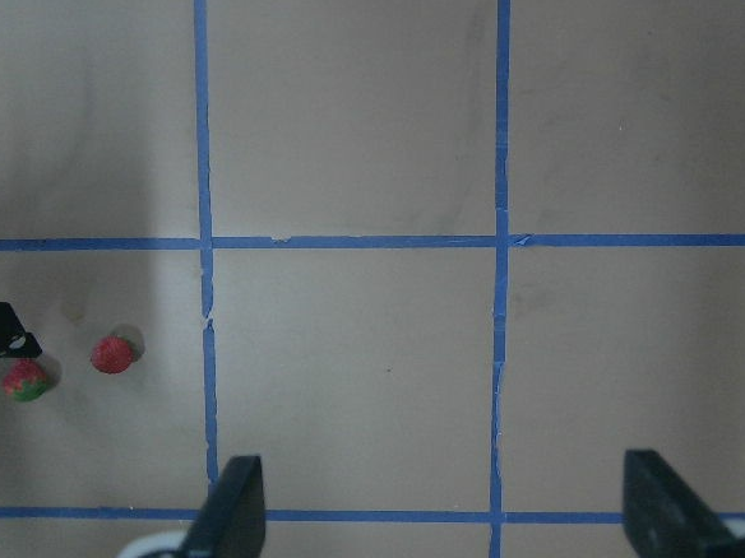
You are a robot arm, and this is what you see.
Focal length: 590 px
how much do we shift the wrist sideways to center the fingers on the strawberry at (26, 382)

Looks like 31.4 centimeters to the left.

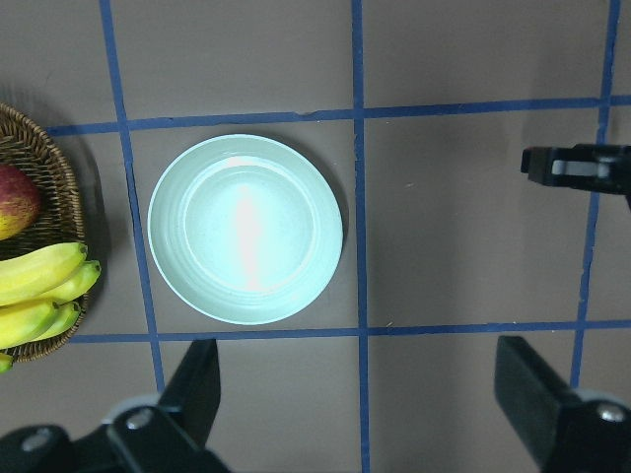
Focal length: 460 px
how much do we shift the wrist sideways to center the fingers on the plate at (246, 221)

Looks like 9.8 centimeters to the left.

